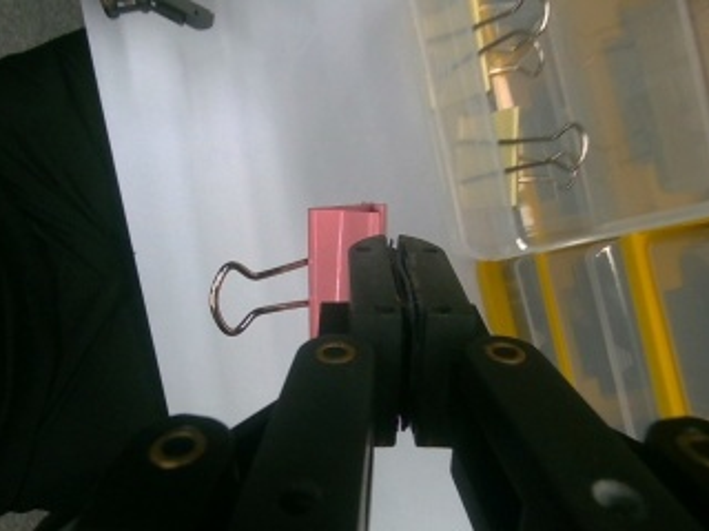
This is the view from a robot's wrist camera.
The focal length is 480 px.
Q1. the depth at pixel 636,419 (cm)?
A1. Approximately 24.2 centimeters.

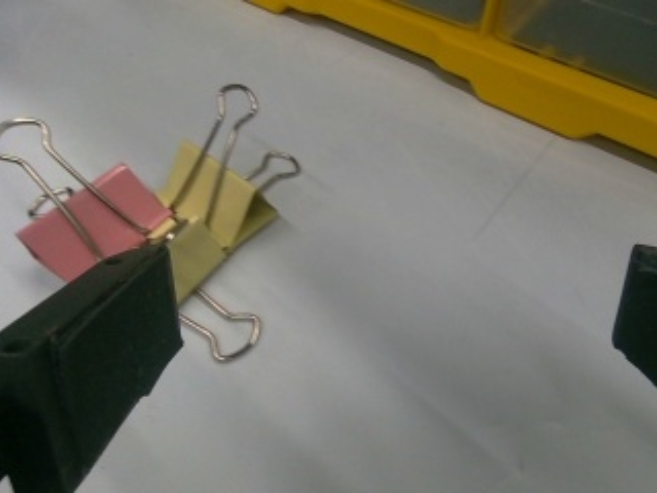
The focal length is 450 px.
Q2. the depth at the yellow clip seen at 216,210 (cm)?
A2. Approximately 16.2 centimeters.

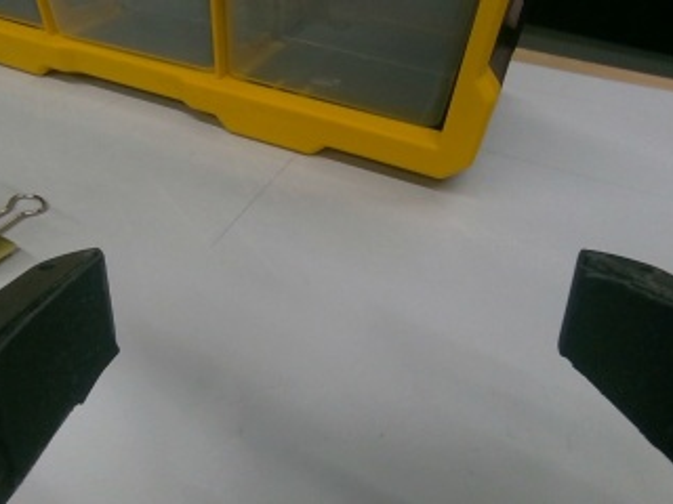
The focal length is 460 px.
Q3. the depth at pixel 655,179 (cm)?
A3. Approximately 25.1 centimeters.

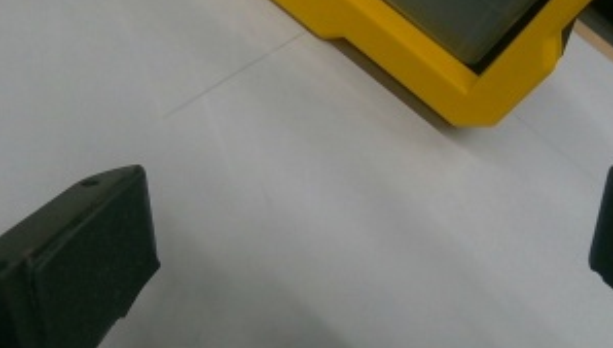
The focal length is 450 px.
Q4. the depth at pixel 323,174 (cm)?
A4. Approximately 15.1 centimeters.

